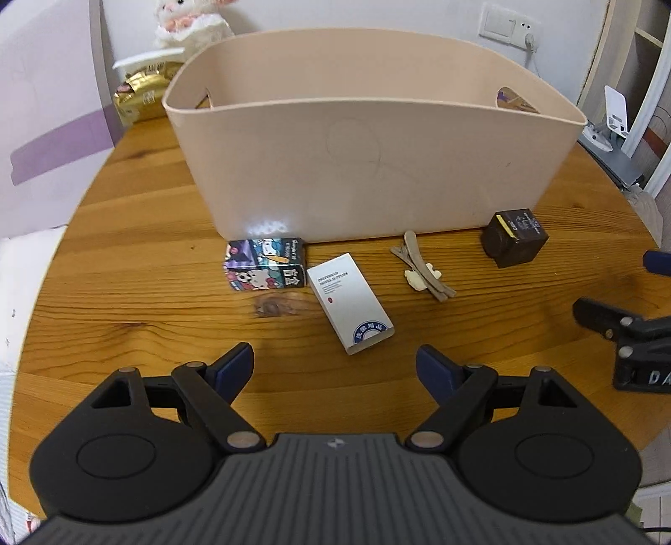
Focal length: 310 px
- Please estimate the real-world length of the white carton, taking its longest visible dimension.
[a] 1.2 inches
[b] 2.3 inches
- b
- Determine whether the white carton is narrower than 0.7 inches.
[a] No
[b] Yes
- a
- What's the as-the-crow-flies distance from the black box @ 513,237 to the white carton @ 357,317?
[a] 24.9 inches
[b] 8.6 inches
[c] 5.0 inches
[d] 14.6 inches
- c
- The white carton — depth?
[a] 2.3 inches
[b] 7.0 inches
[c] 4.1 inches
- b
